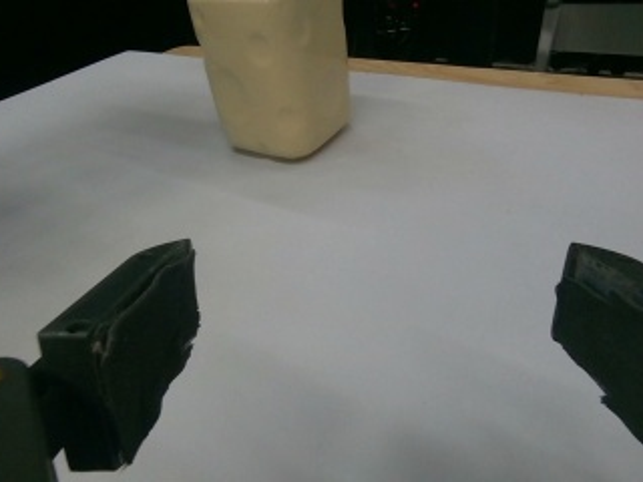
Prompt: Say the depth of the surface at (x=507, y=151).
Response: roughly 29.8 centimetres

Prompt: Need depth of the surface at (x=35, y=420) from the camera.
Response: roughly 5.4 centimetres

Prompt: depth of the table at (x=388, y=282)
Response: roughly 21.7 centimetres

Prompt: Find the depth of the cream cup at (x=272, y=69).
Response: roughly 27.3 centimetres

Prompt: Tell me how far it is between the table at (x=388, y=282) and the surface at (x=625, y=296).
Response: roughly 14.7 centimetres

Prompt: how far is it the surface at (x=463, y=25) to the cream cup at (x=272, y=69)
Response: roughly 159.4 centimetres

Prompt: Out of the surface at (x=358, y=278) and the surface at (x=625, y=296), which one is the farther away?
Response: the surface at (x=358, y=278)

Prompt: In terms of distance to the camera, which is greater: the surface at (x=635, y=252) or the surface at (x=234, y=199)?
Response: the surface at (x=234, y=199)

